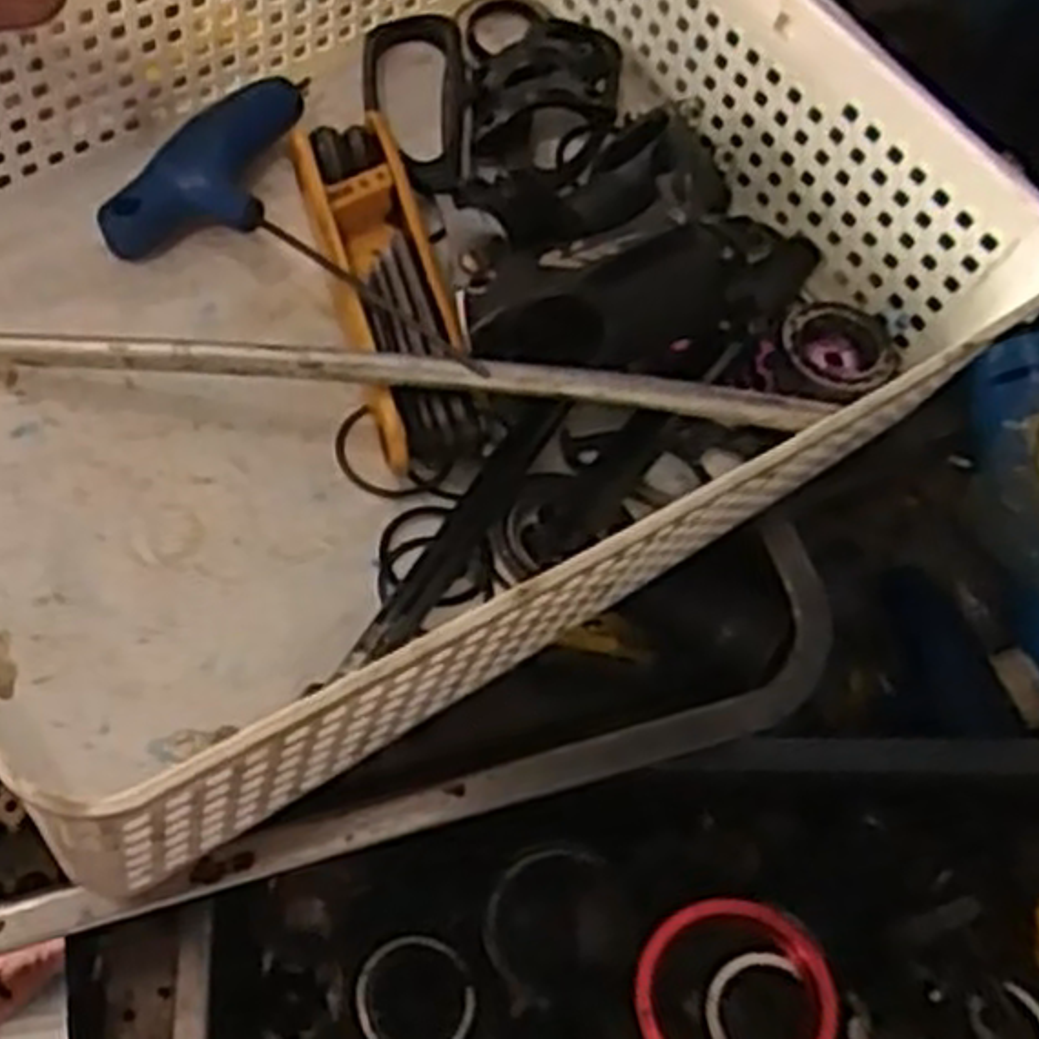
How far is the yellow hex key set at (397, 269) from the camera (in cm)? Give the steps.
Edge pixels: (325, 127), (438, 468)
Real size: about 11.4 cm
Size in pixels = sqrt((438 - 325)^2 + (468 - 127)^2) = 359 px
Focal length: about 1330 px
Depth = focal length * real size / size in pixels = 1330 * 11.4 / 359 = 42.2 cm
